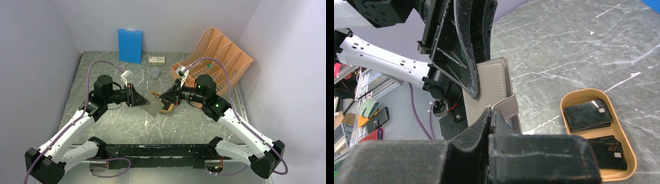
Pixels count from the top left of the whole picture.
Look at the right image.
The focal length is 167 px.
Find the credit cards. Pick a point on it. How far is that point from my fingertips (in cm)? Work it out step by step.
Where the fingertips would meet: pixel (493, 112), depth ≈ 14.9 cm
Credit cards: pixel (588, 115), depth ≈ 37.5 cm
Forward = object depth - fingertip depth = 37.5 - 14.9 = 22.6 cm
Right of the fingertips ≈ 20.5 cm
Down from the fingertips ≈ 3.7 cm
Total distance = sqrt(forward^2 + right^2 + down^2) = sqrt(22.6^2 + 20.5^2 + 3.7^2) = 30.7 cm
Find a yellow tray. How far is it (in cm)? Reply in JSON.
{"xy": [563, 103], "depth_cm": 40.2}
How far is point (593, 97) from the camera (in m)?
0.39
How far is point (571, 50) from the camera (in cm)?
50.2
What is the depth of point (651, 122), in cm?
34.3
